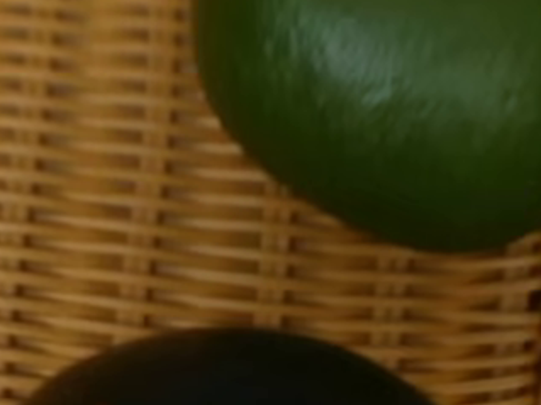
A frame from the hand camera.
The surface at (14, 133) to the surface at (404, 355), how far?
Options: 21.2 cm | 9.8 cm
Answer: 9.8 cm
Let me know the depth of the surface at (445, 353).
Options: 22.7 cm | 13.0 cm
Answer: 22.7 cm
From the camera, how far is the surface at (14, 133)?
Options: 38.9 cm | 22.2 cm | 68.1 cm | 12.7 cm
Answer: 22.2 cm
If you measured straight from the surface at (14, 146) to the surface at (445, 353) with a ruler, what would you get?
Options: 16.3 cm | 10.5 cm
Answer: 10.5 cm
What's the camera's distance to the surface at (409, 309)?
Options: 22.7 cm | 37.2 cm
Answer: 22.7 cm
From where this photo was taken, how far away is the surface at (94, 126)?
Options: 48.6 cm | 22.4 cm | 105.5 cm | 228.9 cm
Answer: 22.4 cm
